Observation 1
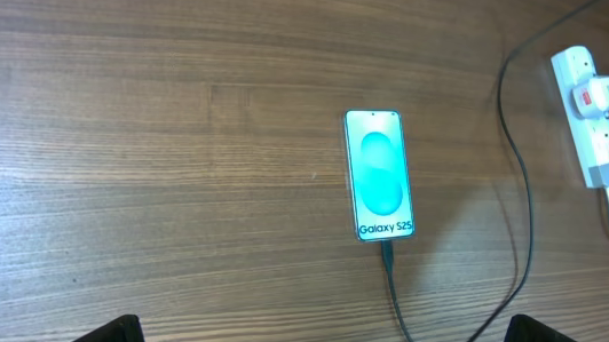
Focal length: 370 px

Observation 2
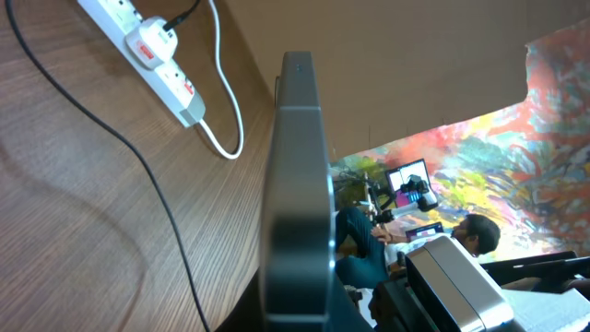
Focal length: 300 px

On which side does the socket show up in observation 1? right
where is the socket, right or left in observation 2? left
